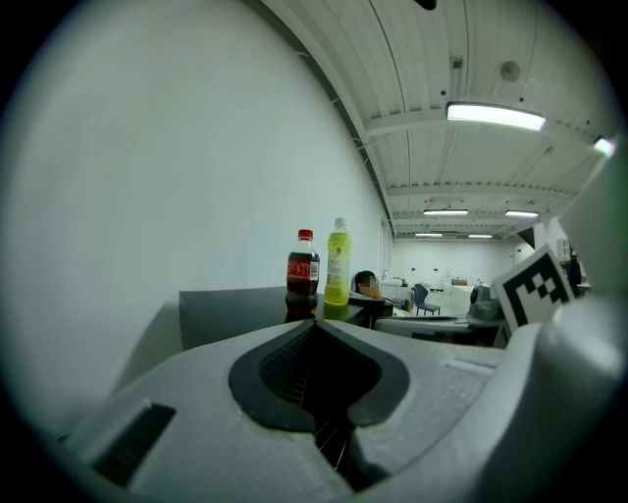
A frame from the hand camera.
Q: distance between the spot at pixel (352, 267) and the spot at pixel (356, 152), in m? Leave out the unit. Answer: 1.5
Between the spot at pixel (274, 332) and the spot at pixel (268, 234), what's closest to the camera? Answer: spot at pixel (274, 332)
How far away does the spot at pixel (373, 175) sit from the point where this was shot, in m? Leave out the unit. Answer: 2.5
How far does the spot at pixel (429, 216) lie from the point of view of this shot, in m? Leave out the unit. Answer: 4.0
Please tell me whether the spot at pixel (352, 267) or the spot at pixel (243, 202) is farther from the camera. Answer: spot at pixel (352, 267)
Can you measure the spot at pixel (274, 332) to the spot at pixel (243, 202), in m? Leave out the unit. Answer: 0.5
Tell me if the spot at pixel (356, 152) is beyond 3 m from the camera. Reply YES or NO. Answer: NO
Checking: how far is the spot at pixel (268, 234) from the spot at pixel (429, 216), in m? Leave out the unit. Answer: 5.2
